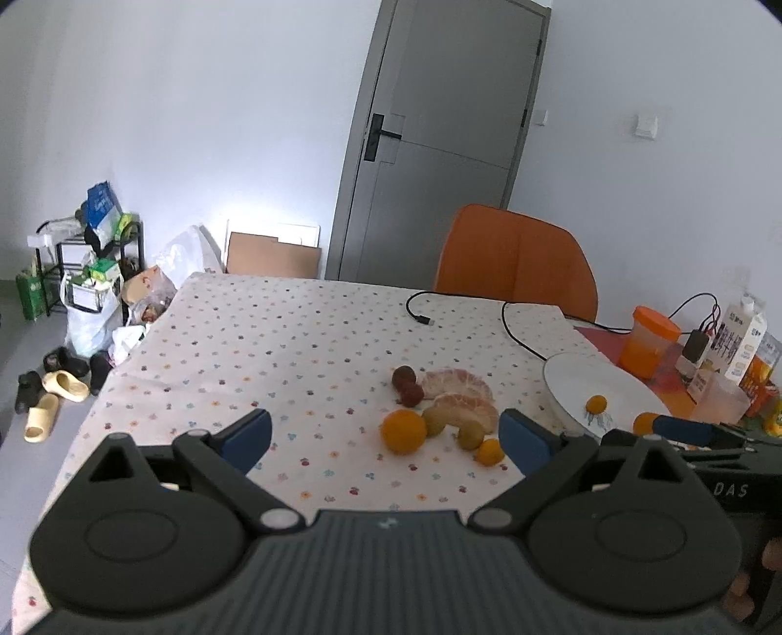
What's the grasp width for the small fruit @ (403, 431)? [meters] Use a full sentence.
The estimated width of the small fruit @ (403, 431) is 0.037 m.
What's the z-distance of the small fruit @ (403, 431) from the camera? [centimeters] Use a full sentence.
From where the picture was taken, the small fruit @ (403, 431) is about 29.3 cm away.
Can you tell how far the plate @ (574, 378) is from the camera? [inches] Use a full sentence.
The estimated depth of the plate @ (574, 378) from the camera is 17.4 in.
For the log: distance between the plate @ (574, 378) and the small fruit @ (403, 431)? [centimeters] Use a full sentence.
A straight line from the plate @ (574, 378) to the small fruit @ (403, 431) would be 28.3 cm long.
